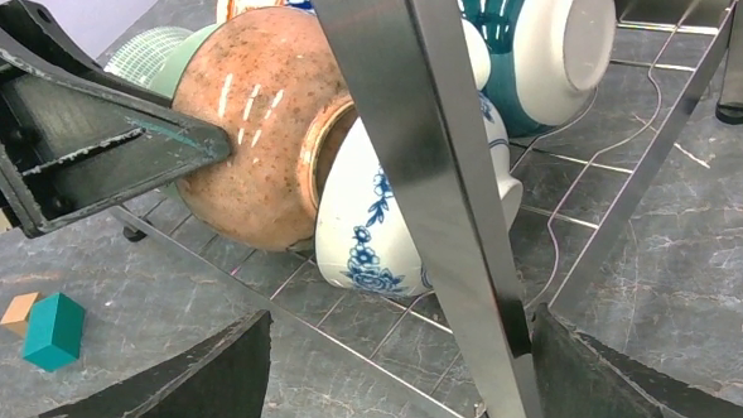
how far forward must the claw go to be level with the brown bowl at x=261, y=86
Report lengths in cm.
about 12.7 centimetres
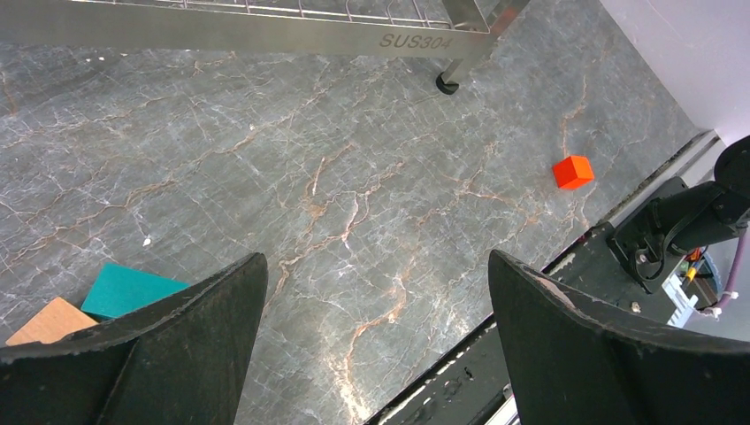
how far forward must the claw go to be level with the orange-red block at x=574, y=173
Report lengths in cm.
about 18.9 centimetres
